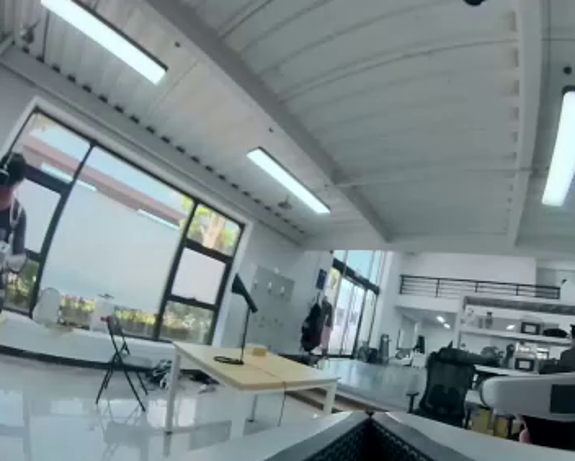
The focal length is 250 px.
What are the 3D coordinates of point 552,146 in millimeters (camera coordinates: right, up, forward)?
(2010, 863, 1296)

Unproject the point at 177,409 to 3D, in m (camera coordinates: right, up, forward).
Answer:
(-1.226, -1.668, 2.115)

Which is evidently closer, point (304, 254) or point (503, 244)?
point (503, 244)

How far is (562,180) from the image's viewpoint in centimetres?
114.3

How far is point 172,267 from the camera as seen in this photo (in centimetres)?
371.7

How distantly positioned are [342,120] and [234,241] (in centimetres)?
293.9

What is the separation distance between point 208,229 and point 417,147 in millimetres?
3291

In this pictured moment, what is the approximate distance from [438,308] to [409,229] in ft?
8.584

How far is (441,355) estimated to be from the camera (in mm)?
1923

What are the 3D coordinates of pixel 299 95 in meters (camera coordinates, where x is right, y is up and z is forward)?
(0.054, 1.137, 2.104)

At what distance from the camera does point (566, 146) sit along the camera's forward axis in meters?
0.945

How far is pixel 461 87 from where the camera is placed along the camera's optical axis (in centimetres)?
140.9

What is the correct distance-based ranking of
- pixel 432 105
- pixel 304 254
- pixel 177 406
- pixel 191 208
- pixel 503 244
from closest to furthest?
pixel 432 105 → pixel 177 406 → pixel 503 244 → pixel 191 208 → pixel 304 254

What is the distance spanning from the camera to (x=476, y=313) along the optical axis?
7.436 feet

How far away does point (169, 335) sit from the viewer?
3551 millimetres

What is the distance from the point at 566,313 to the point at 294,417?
3673mm

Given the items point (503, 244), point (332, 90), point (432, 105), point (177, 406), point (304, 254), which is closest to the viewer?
point (432, 105)

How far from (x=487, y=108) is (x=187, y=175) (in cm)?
351.8

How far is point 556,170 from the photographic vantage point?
3.691ft

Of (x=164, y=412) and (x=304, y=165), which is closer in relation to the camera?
(x=164, y=412)

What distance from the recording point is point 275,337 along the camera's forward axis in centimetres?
392.1

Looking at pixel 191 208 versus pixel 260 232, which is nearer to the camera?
pixel 191 208

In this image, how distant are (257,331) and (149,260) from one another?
6.067ft
